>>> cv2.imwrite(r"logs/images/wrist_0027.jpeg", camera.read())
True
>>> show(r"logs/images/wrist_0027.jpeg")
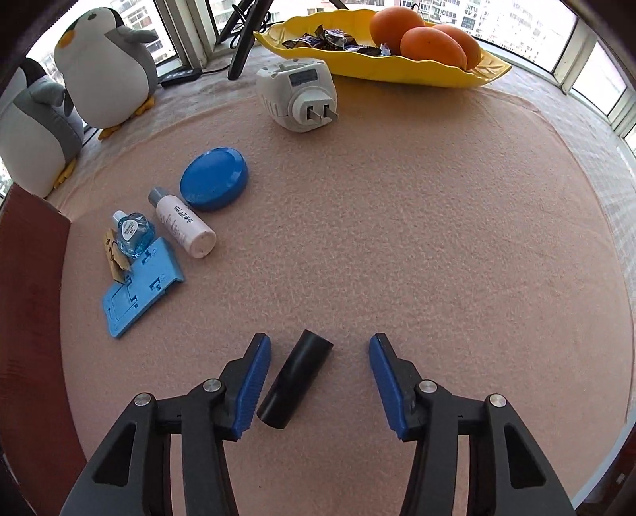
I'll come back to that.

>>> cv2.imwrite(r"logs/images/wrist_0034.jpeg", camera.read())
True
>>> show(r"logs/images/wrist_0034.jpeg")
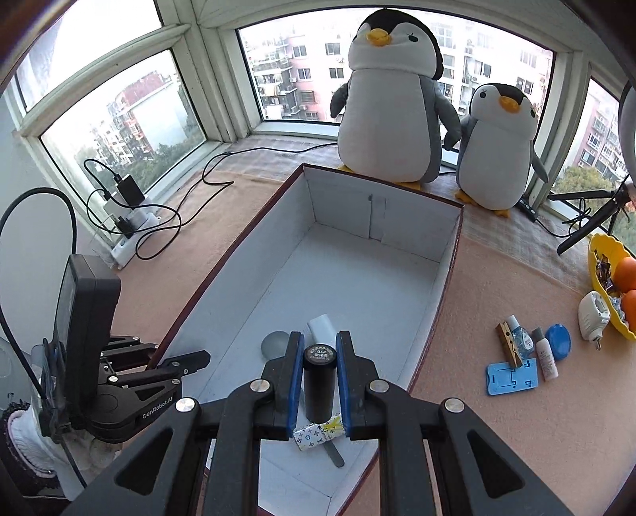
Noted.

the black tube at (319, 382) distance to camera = 10.4 cm
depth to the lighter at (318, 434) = 19.6 cm
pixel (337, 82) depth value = 39.8 cm
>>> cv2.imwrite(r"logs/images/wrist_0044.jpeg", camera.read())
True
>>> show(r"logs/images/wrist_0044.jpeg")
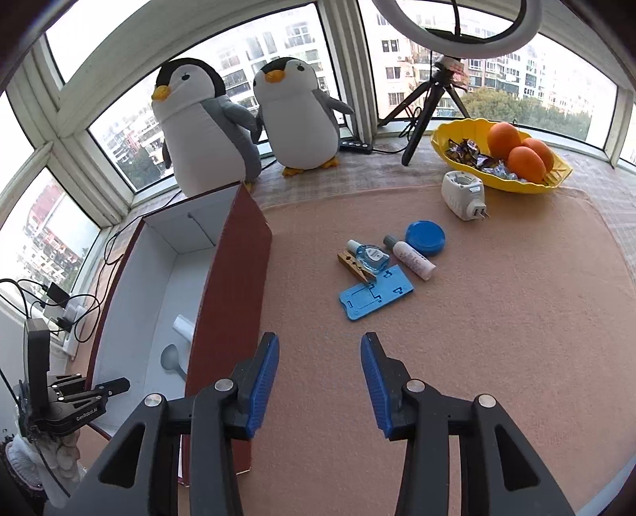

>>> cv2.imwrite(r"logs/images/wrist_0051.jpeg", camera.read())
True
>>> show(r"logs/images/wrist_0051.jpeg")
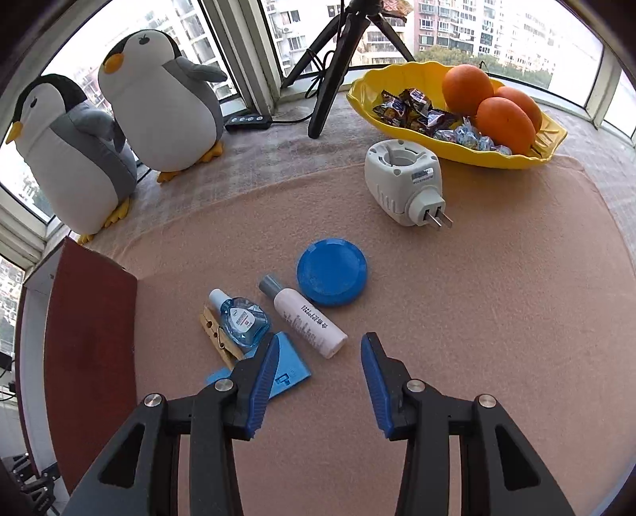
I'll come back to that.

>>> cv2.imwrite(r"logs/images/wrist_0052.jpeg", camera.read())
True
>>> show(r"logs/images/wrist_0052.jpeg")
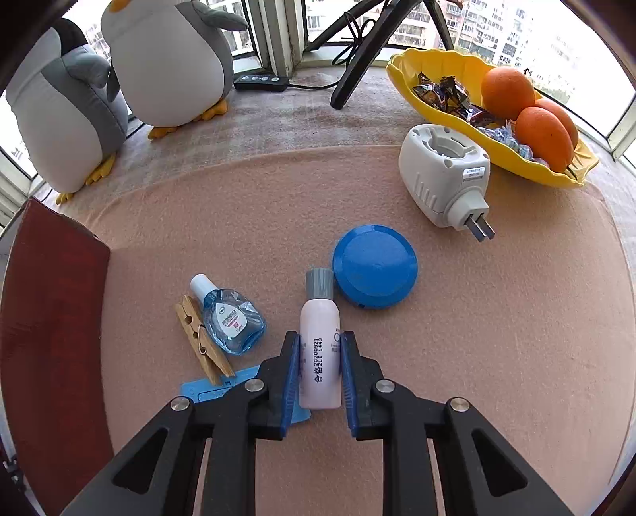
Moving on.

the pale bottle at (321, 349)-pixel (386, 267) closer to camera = the pale bottle at (321, 349)
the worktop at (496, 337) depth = 12.9 cm
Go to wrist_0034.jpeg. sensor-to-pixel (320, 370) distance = 10.0 cm
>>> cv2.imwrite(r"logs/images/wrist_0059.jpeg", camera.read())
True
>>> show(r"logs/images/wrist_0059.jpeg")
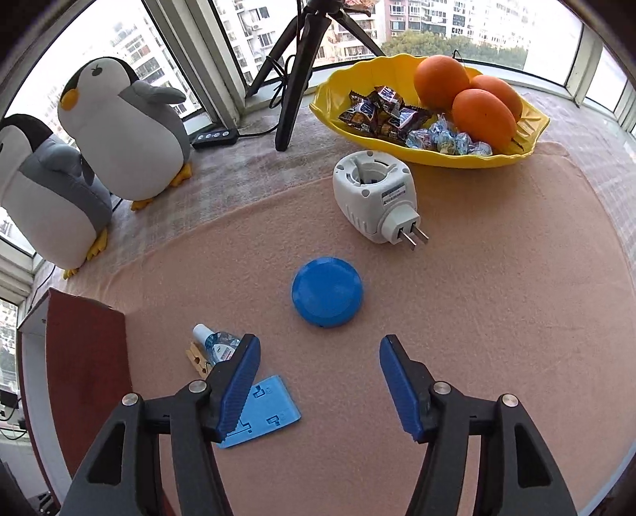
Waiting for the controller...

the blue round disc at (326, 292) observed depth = 17.0 cm
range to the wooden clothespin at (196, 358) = 17.0 cm
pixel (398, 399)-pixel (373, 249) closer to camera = pixel (398, 399)
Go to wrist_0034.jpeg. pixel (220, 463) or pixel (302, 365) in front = pixel (220, 463)
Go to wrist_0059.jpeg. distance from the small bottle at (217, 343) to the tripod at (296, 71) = 25.6 cm
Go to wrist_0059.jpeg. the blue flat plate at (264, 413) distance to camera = 15.3 cm
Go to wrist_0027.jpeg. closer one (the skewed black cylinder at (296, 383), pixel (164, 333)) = the skewed black cylinder at (296, 383)
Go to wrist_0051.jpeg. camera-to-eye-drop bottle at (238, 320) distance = 16.3 cm
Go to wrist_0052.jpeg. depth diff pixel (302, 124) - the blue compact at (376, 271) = 6.2 cm
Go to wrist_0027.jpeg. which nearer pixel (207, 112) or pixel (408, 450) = pixel (408, 450)
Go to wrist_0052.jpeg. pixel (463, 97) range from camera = 15.6 cm
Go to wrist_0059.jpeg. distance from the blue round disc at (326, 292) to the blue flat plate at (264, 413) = 9.9 cm
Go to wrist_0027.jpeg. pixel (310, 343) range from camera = 11.2 cm
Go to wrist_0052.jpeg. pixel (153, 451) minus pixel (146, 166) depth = -15.3 cm
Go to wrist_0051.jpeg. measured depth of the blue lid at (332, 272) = 17.0 cm
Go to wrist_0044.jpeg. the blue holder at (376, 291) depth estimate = 26.2 cm
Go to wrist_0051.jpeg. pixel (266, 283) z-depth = 17.3 cm
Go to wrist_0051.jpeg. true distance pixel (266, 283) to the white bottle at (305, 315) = 3.9 cm
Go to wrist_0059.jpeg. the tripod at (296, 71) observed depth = 17.8 cm
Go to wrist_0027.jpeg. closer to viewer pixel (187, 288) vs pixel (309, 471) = pixel (309, 471)
